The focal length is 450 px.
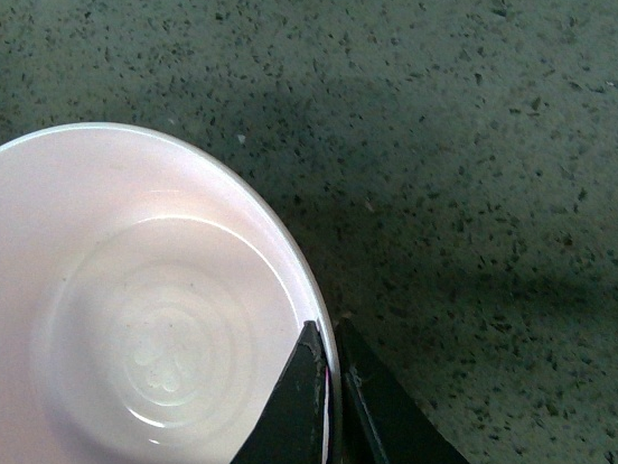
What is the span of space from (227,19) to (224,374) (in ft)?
0.399

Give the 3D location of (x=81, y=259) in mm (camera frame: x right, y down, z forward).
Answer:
(-71, 9, 136)

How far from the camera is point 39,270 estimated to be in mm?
132

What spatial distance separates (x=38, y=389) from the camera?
0.134 m

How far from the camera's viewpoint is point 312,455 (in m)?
0.063

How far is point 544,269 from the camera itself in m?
0.132

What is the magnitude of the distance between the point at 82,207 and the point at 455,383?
0.119 metres

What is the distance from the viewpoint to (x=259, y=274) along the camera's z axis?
12.9 cm

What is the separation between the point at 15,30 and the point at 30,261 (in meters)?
0.105

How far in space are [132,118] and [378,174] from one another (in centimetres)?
9.0

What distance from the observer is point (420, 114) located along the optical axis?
143 millimetres

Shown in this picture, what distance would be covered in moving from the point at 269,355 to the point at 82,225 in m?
0.068

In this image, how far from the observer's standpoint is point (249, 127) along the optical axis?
0.495ft

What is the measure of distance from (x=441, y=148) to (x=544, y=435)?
0.088 m

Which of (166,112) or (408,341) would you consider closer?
(408,341)

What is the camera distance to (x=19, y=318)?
133 millimetres

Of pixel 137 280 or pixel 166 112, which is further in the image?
pixel 166 112

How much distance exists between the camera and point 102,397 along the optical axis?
136 mm

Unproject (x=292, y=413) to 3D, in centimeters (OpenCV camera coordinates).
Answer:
(-0.3, 2.9, 7.1)

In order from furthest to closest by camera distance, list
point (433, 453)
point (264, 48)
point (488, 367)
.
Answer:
point (264, 48)
point (488, 367)
point (433, 453)

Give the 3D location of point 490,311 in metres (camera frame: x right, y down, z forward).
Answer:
(0.053, 0.023, 0.132)

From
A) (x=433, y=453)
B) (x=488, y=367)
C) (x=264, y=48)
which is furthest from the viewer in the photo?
(x=264, y=48)
